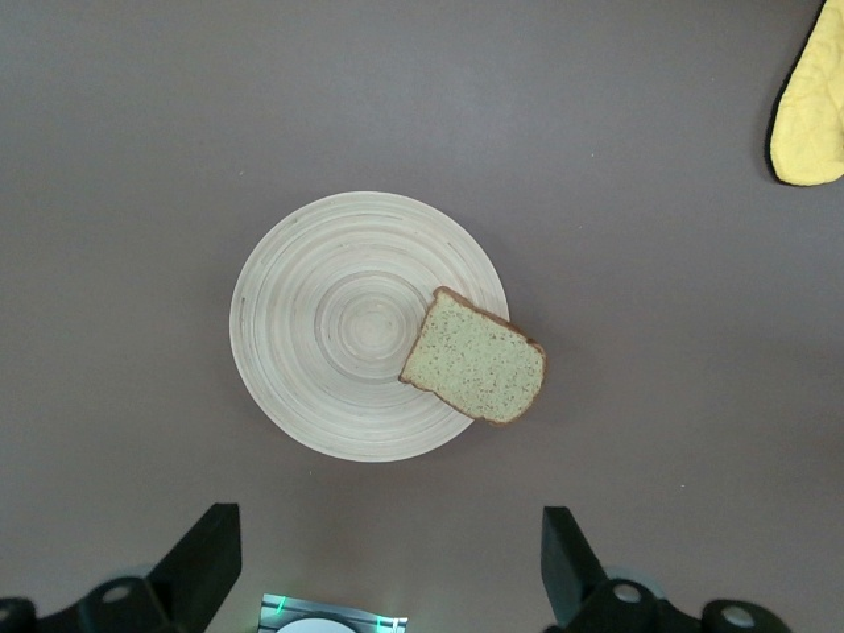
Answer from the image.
Which way is the plate at (335,289) from the fingertips, left or right, and how far? (in cm) Answer in JSON. Count right as positive. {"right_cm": -8.9}
Determine if the end effector, advanced 60 cm along its pointing direction, would still be short of the plate at (335,289). Answer in JSON. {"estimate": false}
With respect to the gripper, is the bread at (470,356) located on the left or on the right? Answer in JSON. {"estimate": "right"}
gripper cam: up or down to line up with the plate at (335,289)? Answer in JSON. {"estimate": "up"}
